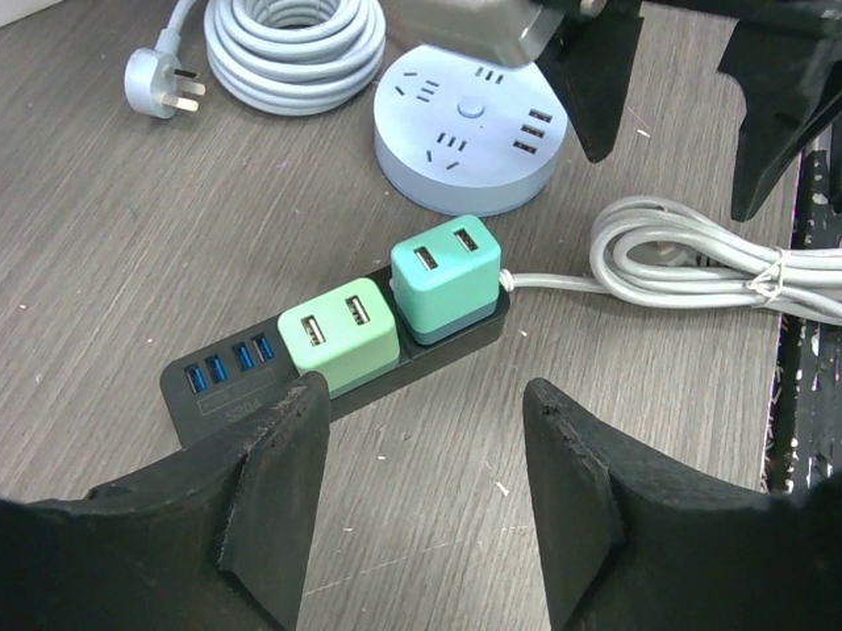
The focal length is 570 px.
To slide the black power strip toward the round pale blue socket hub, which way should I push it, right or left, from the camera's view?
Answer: right
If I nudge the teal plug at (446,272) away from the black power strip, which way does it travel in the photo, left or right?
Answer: right
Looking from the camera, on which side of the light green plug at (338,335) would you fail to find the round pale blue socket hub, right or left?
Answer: left
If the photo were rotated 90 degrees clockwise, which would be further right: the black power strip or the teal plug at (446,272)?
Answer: the teal plug
